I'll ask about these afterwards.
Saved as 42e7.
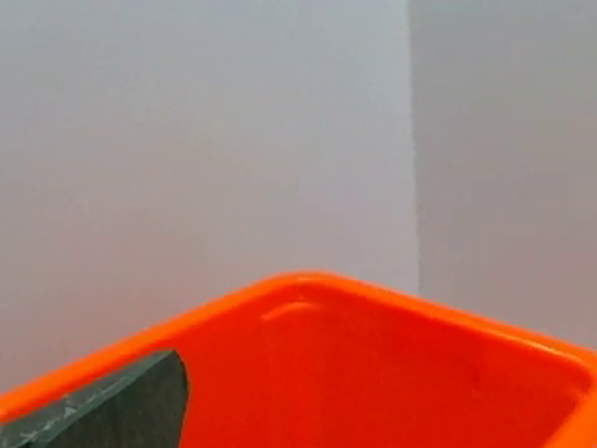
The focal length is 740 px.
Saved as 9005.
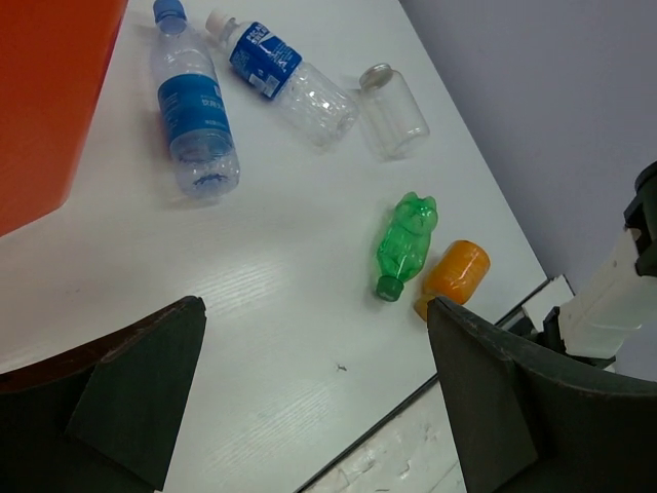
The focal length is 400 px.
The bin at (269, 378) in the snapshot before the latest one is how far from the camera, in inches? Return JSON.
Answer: {"estimate_in": 22.6}
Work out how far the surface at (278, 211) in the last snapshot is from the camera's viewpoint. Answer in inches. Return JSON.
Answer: {"estimate_in": 18.3}
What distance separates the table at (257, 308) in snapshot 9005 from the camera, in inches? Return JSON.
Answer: {"estimate_in": 16.0}
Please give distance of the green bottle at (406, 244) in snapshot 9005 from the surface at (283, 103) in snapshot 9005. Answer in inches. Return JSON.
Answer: {"estimate_in": 9.5}
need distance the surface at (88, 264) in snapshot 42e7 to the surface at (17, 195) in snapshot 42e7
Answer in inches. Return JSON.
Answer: {"estimate_in": 3.0}
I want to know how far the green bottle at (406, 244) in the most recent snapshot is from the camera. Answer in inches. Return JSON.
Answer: {"estimate_in": 19.8}
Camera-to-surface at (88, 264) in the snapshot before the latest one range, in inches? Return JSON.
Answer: {"estimate_in": 23.9}
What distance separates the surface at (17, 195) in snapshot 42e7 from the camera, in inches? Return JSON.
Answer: {"estimate_in": 22.2}
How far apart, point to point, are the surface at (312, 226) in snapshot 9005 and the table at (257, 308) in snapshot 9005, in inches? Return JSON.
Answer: {"estimate_in": 5.1}
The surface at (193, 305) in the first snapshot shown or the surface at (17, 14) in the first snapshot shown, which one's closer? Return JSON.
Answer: {"estimate": "surface at (17, 14) in the first snapshot shown"}
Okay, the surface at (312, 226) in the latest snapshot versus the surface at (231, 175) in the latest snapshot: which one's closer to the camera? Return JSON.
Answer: {"estimate": "surface at (231, 175) in the latest snapshot"}
